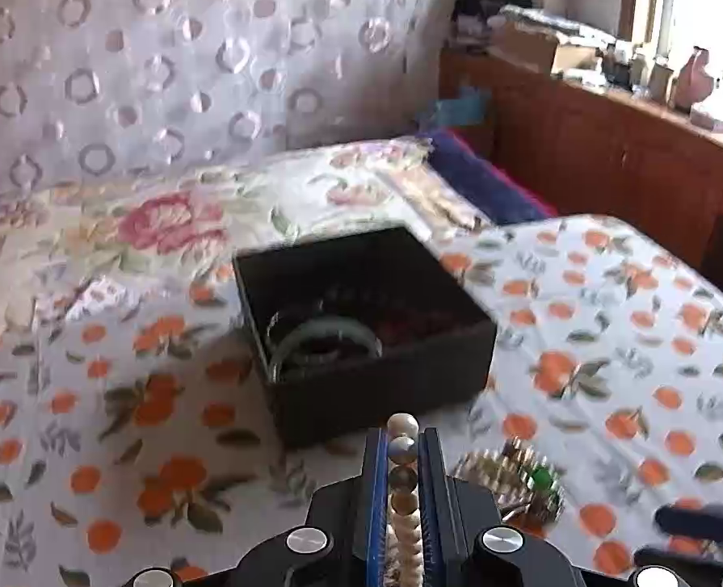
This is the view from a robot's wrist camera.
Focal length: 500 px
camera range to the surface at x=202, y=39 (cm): 174.5
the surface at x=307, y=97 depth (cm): 204.6
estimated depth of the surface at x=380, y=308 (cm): 35.1
